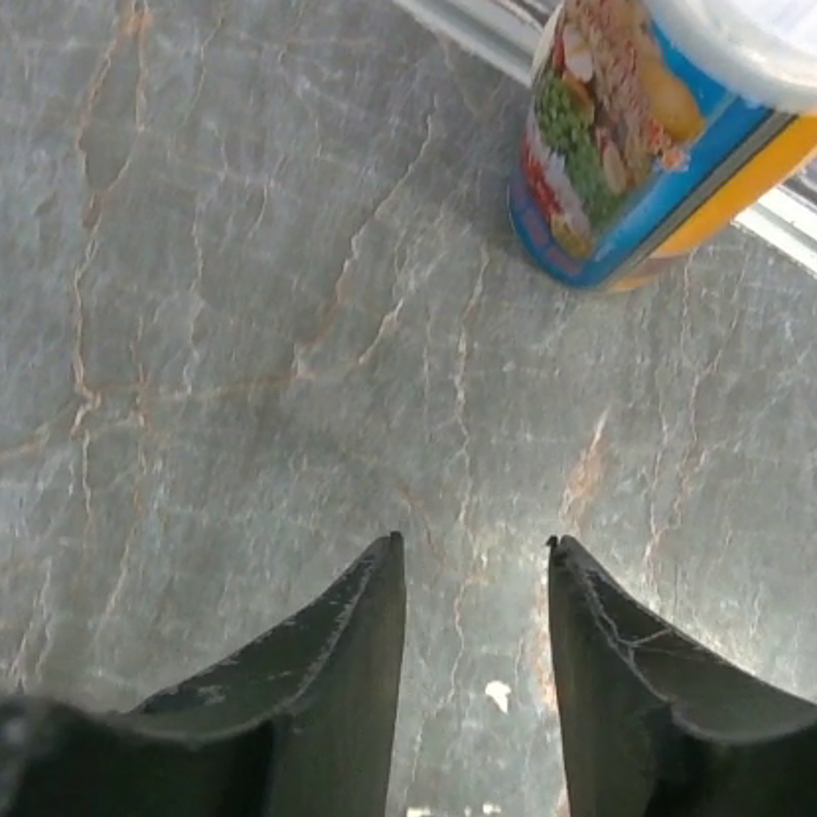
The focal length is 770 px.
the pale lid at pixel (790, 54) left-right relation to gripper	right
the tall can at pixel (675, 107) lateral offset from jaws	right 4 cm
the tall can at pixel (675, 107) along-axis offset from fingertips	6 cm
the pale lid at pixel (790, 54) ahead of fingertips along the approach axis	5 cm
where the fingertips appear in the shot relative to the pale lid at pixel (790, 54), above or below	below
